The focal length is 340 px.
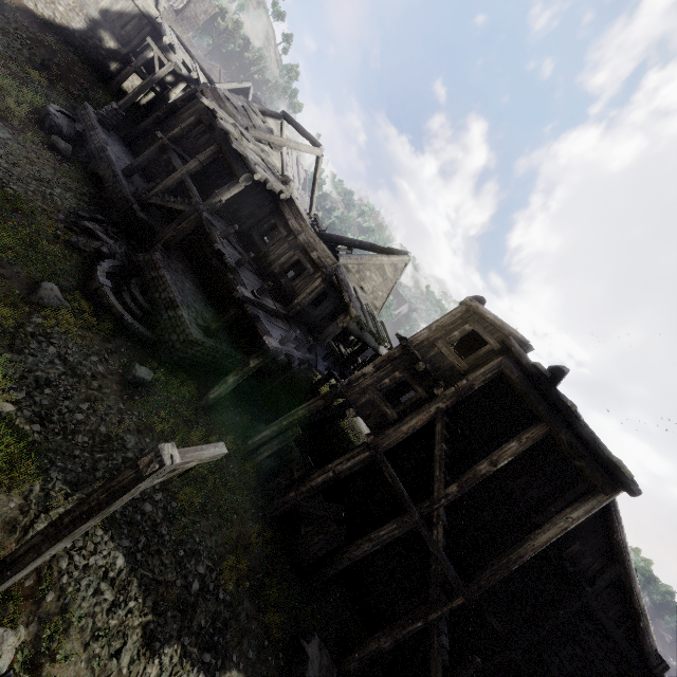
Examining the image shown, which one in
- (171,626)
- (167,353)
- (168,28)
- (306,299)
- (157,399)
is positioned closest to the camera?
(171,626)

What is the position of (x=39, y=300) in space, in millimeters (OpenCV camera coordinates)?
(-8442, -1061, 9562)

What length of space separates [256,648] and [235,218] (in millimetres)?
15779

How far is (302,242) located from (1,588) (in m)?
13.1

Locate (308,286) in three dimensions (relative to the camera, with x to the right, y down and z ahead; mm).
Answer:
(-1274, -2213, 14305)

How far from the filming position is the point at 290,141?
1916cm

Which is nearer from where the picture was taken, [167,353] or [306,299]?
[167,353]

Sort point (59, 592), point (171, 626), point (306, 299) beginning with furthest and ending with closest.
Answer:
point (306, 299) → point (171, 626) → point (59, 592)

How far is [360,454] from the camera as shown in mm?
11039

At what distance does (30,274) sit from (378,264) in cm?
1293

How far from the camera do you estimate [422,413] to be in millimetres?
10906

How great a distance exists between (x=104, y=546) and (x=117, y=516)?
0.64 m

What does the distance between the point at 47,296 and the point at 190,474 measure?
6.54 metres

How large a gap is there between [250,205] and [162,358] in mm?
8582

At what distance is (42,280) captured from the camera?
399 inches

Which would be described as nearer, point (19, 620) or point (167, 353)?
point (19, 620)

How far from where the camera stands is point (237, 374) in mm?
11578

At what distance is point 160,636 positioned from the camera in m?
6.98

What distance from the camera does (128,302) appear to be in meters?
12.0

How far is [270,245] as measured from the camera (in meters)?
15.3

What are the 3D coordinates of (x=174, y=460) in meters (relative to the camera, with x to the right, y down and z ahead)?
(-2.04, 1.51, 4.20)

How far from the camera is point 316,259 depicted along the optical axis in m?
14.4

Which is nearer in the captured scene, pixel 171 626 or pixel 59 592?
pixel 59 592
